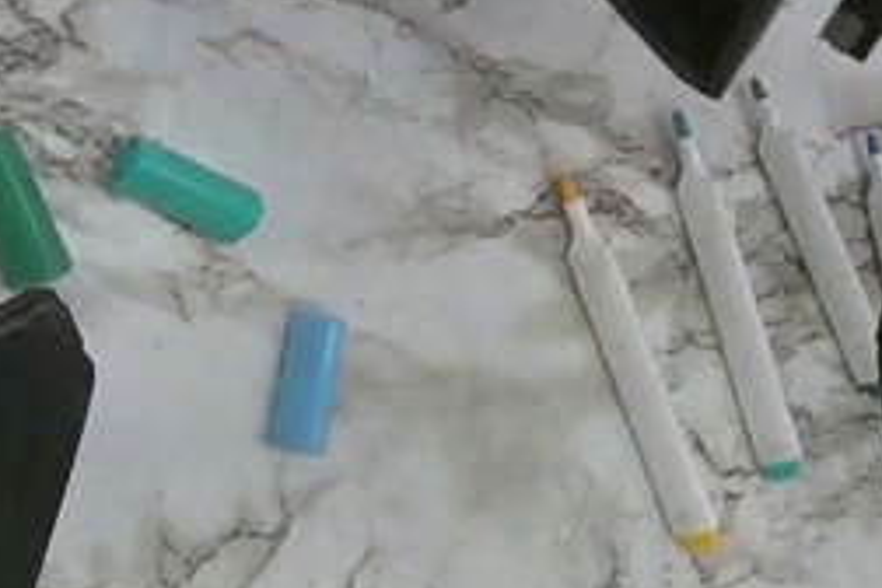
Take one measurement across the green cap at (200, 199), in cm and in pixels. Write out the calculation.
Actual size ≈ 3.2 cm
Edge pixels: (116, 157), (254, 226)
Size in pixels = √((254 - 116)² + (226 - 157)²) = 154 px
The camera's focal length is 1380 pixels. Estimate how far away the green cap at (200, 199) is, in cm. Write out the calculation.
Distance = focal length × actual size / size in pixels = 1380 × 3.2 / 154 = 28.7 cm
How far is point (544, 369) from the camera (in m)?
0.352
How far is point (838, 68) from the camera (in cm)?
43.5
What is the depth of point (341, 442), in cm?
31.3
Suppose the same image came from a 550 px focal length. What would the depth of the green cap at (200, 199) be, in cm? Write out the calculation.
Distance = focal length × actual size / size in pixels = 550 × 3.2 / 154 = 11.4 cm
